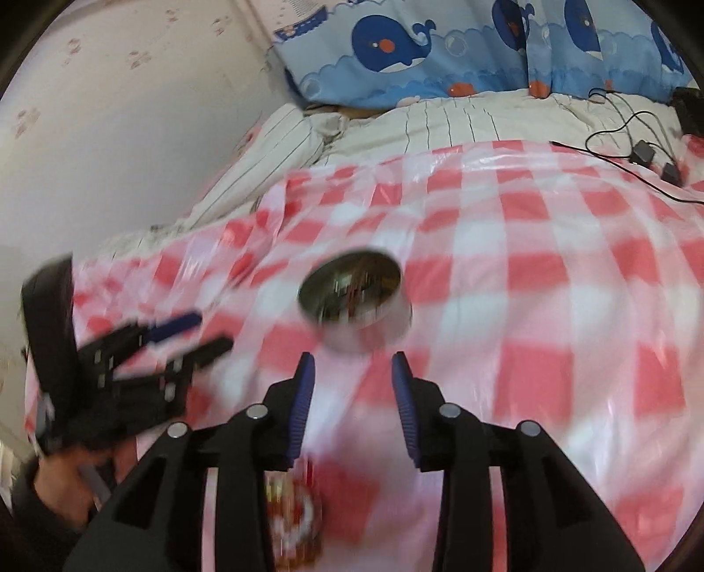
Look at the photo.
Does the point at <474, 226> or the point at <235, 181> sit farther from the camera? Use a full sentence. -> Depth comparison of the point at <474, 226> and the point at <235, 181>: the farther is the point at <235, 181>.
What distance is the point at <350, 492> from the camera at? Use a full sentence. -> The distance from the camera to the point at <350, 492> is 14.6cm.
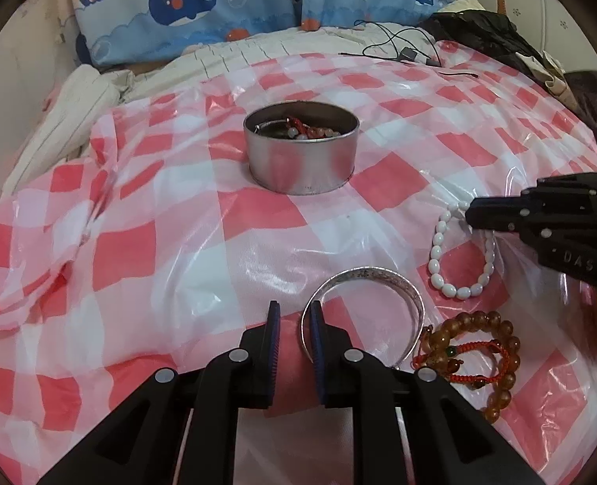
Does the point at <139, 360> or the point at <392, 193> sit farther from the camera? Use a full sentence. -> Depth comparison of the point at <139, 360> and the point at <392, 193>: the farther is the point at <392, 193>.
What distance is the point at <366, 207> from the camera at? Use a full sentence. -> The distance from the camera to the point at <366, 207> is 17.3cm.
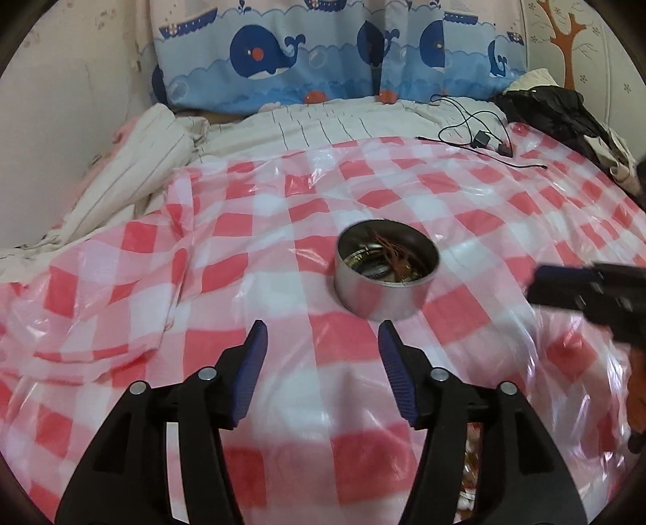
Does the point at <178, 129> or the point at <391, 442> sit farther from the camera? Use a full sentence. -> Depth comparison of the point at <178, 129> and the point at <391, 442>: the farther is the point at <178, 129>.
What distance is the point at <238, 216> from the camera at? Use a full sentence. -> The distance from the camera to the point at <238, 216> is 35.7cm.
